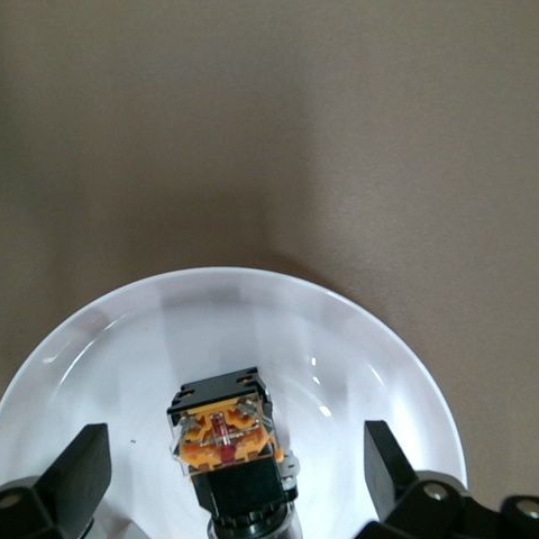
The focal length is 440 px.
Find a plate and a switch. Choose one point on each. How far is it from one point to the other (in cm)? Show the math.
Plate: pixel (375, 361), depth ≈ 16.8 cm
Switch: pixel (226, 431), depth ≈ 14.9 cm
Difference in the image plane ≈ 6.0 cm
Depth difference = 16.8 − 14.9 = 1.9 cm
Distance = √(difference in the image plane² + depth difference²) = √(6.0² + 1.9²) = 6.3 cm
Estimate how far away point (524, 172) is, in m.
0.169
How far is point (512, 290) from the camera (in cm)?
17.4
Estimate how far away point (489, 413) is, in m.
0.180
